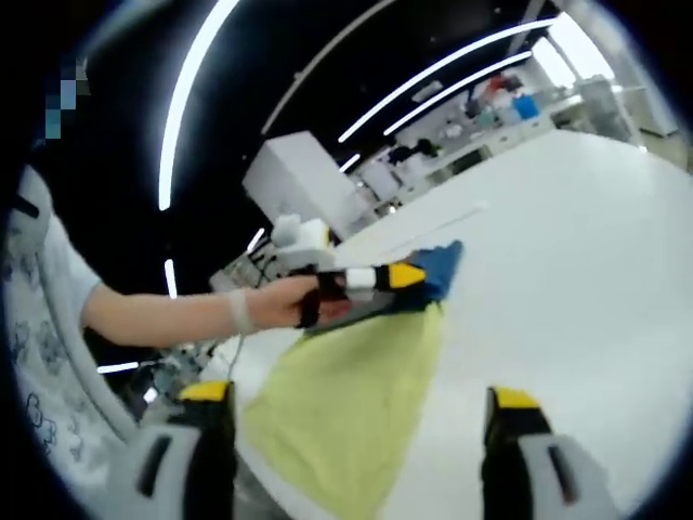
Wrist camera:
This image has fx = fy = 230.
The z-distance from the camera to the blue garment seen at (440, 264) is 34 cm.
The nearer to the camera, of the yellow-green template sheet seen at (347, 401) and the surface at (169, 263), is the yellow-green template sheet seen at (347, 401).
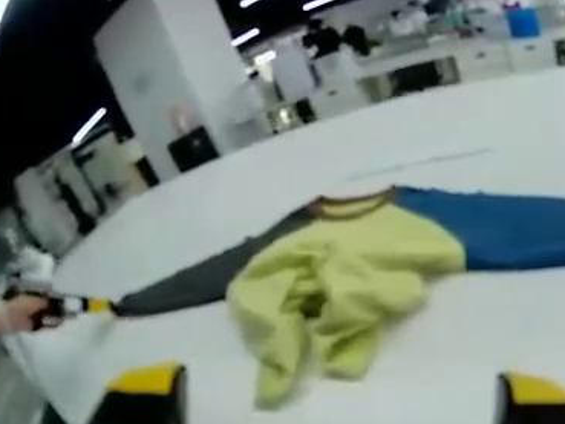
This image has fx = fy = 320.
The z-distance from the camera to the surface at (319, 104) is 243 cm.
The nearer to the camera, of the garment seen at (329, 279) and the surface at (438, 375), is the surface at (438, 375).
